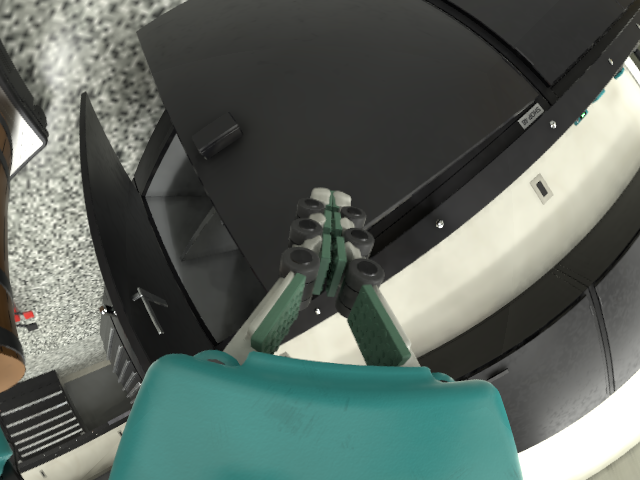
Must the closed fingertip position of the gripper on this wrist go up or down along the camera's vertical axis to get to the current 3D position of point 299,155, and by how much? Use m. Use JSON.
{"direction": "up", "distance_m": 0.072}

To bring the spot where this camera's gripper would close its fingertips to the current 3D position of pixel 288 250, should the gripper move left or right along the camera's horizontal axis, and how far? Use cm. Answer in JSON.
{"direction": "left", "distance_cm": 1.7}

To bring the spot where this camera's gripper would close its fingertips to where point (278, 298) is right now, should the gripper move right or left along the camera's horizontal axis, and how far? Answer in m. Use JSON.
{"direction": "left", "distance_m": 0.018}

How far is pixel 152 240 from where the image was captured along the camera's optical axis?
2.367 feet

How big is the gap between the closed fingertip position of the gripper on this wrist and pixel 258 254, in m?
0.10

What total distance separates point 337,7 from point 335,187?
37.6cm

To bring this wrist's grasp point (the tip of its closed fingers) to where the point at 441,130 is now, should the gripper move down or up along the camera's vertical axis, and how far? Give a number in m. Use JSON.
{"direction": "up", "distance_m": 0.115}

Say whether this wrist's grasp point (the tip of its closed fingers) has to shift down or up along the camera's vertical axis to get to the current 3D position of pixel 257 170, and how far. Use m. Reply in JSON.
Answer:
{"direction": "up", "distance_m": 0.057}

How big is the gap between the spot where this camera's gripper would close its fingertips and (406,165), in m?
0.14

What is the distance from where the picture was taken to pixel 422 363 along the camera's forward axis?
104.5 centimetres

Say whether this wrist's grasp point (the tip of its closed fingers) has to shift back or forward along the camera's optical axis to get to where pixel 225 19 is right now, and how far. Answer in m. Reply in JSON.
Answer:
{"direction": "forward", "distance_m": 0.158}

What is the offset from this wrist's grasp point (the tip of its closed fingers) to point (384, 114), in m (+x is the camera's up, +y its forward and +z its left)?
(0.129, 0.101, -0.069)

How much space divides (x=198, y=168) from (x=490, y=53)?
1.720ft

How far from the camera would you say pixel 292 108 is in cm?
25.4

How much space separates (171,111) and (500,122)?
1.485ft

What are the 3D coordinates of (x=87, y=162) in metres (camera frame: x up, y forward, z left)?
(0.149, 0.306, 0.446)

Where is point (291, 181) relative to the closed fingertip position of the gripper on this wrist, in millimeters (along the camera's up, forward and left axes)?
(43, 87, 33)

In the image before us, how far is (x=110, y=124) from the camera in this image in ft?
2.00

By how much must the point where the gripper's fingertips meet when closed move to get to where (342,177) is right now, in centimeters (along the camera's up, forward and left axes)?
(4.7, 8.6, -1.7)

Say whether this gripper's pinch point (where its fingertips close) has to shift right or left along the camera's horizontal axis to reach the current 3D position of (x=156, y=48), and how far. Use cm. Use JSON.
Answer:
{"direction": "left", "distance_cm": 32.4}
